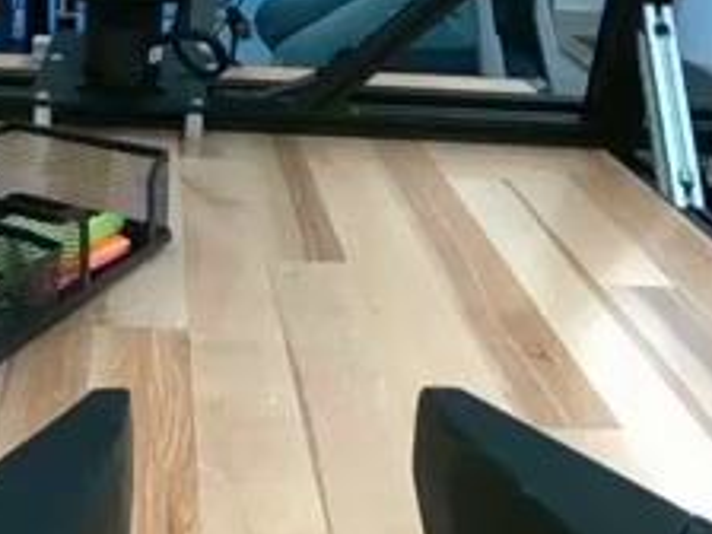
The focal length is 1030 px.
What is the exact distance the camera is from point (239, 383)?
0.441 meters

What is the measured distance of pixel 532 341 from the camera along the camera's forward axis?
51.2cm

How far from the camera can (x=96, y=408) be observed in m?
0.098

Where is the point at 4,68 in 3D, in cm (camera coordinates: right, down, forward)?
(-27.5, -15.6, 77.5)

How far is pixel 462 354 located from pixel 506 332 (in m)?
0.037

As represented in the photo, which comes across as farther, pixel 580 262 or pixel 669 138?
pixel 669 138

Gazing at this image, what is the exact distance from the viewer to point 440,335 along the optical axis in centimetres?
50.6

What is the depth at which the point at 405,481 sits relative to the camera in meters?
0.396

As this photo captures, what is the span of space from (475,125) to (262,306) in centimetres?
33.6

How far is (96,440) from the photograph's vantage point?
88 mm

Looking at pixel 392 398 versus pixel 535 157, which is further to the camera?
pixel 535 157

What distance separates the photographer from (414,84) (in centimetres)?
84.4

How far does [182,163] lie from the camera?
2.210ft

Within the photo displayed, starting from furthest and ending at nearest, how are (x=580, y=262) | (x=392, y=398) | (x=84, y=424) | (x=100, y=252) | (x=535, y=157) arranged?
(x=535, y=157) → (x=580, y=262) → (x=100, y=252) → (x=392, y=398) → (x=84, y=424)

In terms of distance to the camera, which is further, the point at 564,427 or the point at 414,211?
the point at 414,211

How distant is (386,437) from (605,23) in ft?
1.514

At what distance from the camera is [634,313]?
557 mm

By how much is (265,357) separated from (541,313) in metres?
0.156

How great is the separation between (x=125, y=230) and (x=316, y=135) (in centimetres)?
25.0

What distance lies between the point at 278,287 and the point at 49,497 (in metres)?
0.454

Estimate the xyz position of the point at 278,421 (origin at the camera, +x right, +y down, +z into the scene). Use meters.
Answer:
(-0.033, 0.063, 0.421)

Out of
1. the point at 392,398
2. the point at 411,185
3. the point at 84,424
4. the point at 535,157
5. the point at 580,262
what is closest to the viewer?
the point at 84,424

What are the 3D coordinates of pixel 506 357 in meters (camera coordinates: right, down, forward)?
(0.068, 0.042, 0.496)
